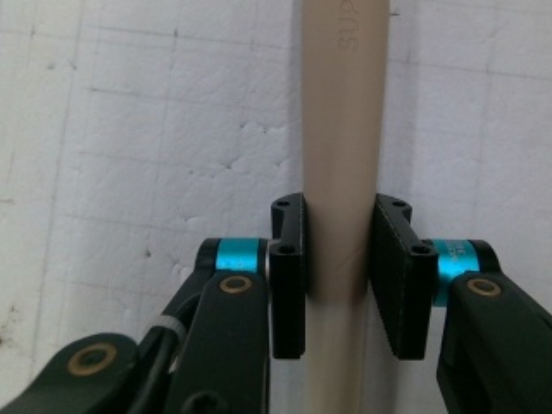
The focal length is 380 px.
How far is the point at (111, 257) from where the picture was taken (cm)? Its depth is about 11.8 centimeters.
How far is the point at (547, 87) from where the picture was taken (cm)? Its depth is about 10.4 centimeters.
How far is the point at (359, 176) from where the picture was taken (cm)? Its depth is about 8.6 centimeters.
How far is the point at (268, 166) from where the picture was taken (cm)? Its depth is about 11.3 centimeters.
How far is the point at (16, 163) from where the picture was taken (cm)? Its depth is about 12.1 centimeters.
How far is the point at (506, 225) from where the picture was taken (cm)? Its depth is about 10.6 centimeters.
